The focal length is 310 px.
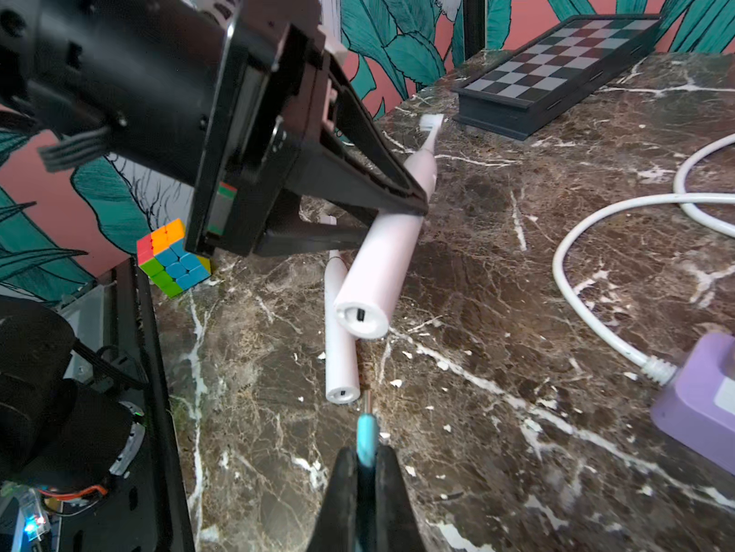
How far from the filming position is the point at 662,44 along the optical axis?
44.4 centimetres

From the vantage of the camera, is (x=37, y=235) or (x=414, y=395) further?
(x=37, y=235)

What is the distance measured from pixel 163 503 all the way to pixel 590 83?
1.940ft

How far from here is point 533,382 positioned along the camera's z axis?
0.665ft

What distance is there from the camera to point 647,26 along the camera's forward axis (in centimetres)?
40.7

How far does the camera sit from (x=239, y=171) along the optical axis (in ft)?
0.36

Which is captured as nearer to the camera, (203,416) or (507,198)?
(203,416)

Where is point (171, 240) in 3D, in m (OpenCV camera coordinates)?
(-0.221, -0.037, 0.345)

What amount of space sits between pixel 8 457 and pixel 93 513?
7.6 centimetres

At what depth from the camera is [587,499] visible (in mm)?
159

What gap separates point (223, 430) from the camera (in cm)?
23.9

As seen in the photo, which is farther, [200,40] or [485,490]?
[485,490]

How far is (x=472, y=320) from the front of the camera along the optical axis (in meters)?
0.24

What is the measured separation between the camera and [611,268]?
24.0cm

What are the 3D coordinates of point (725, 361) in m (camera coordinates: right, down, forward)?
(0.178, 0.040, 0.156)

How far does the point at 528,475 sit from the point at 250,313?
10.41 inches

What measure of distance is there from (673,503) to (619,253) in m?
0.16

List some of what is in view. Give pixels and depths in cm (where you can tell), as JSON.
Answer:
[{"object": "white tube", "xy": [340, 334]}, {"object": "toothbrush", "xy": [383, 258], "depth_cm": 13.5}, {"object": "teal charging plug", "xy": [366, 432], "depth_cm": 8.9}]
